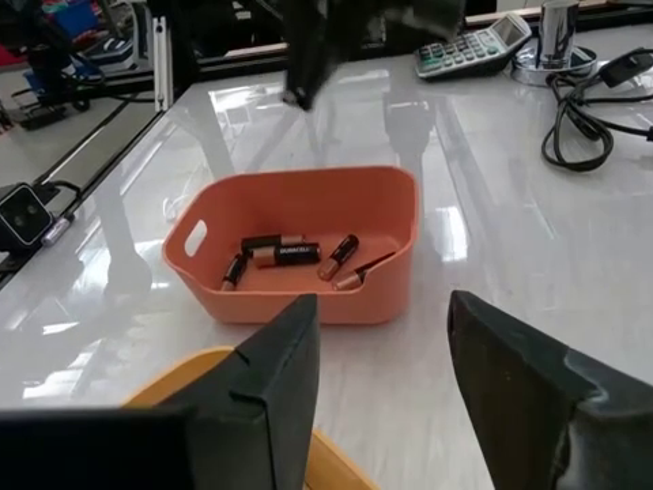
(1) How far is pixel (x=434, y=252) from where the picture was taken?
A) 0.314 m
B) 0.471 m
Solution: A) 0.314 m
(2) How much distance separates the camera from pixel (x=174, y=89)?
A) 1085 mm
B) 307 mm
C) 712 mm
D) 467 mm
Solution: C) 712 mm
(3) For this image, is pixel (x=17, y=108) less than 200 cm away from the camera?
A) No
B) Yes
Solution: A) No
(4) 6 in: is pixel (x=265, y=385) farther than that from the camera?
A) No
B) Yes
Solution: A) No
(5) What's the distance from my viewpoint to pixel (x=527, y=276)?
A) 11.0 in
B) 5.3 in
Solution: A) 11.0 in
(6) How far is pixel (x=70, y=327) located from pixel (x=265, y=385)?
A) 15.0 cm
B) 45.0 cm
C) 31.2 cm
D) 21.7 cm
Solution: C) 31.2 cm
